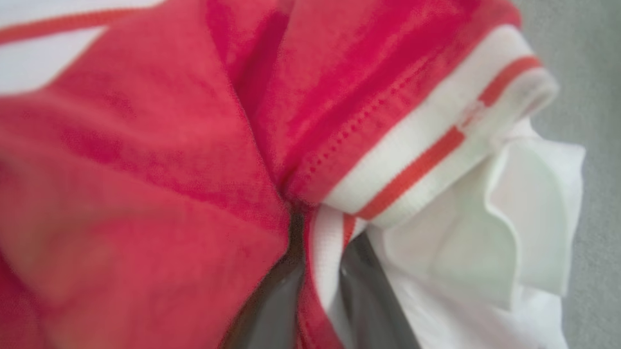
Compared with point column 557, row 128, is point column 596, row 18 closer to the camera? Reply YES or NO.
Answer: NO.
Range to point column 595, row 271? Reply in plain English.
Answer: It's 12.4 centimeters away.
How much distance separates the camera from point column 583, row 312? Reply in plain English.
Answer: Roughly 11.7 centimeters.
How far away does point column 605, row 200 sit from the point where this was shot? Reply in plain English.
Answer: Estimated at 13.5 centimeters.
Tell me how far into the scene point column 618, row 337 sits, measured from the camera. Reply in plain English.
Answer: Roughly 12.8 centimeters.
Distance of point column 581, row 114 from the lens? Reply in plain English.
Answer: Around 13.5 centimeters.
